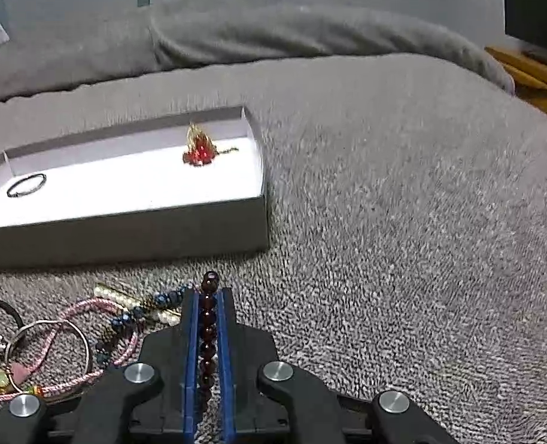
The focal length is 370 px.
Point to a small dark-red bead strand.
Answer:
[209,299]

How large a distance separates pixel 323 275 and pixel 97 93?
0.671m

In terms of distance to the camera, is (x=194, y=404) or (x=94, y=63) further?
(x=94, y=63)

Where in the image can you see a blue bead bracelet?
(142, 316)

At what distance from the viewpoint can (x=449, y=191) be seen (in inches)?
10.08

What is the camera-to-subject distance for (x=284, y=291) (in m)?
0.193

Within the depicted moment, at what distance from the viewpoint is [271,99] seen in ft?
1.620

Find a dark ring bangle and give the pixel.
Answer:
(26,185)

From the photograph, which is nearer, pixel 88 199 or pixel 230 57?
pixel 88 199

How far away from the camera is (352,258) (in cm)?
20.9

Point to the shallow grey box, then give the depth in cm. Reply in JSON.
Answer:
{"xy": [113, 244], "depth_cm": 20.6}

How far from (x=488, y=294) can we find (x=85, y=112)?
61.8 cm

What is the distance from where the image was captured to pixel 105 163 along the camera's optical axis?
35.4 cm

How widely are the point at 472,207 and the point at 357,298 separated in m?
0.121

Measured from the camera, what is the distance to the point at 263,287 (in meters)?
0.198

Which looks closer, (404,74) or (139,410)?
(139,410)

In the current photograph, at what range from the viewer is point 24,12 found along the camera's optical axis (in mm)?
1817

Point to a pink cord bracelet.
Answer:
(55,353)

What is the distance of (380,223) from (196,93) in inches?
16.99

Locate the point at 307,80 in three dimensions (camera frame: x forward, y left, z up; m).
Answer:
(0.567, -0.061, 0.227)

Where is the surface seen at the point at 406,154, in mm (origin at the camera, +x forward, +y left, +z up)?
(313, -121, 59)

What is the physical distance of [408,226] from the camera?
0.227 meters

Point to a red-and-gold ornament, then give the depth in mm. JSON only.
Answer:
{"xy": [200, 152], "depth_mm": 328}
